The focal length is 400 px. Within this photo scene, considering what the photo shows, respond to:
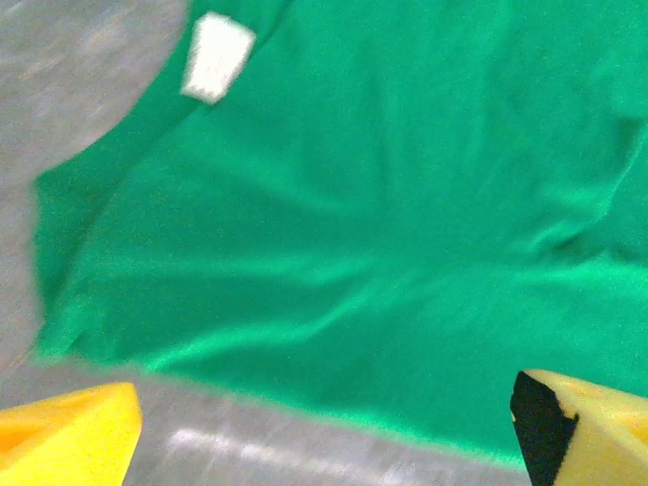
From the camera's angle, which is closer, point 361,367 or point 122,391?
point 122,391

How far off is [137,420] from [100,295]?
3.16 inches

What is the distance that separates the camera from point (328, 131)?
0.574ft

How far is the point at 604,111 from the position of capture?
201mm

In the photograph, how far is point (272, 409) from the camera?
0.17 meters

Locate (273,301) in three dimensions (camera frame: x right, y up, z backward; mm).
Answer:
(-19, -24, -171)

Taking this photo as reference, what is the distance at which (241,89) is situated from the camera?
0.17m

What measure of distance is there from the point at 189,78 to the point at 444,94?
0.12 m

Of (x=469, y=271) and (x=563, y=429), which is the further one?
(x=469, y=271)

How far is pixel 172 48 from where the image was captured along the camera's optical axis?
0.542ft

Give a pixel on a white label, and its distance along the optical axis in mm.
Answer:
(214, 58), 165 mm

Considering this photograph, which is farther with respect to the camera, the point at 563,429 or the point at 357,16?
the point at 357,16

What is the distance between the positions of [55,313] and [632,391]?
0.27 meters

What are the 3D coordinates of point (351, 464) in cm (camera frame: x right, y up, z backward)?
(1.5, -10.0, -18.0)

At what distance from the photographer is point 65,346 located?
6.16 inches

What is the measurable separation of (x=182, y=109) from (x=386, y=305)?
0.12 m

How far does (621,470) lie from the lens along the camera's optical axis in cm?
6.1

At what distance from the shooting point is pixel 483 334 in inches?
7.39
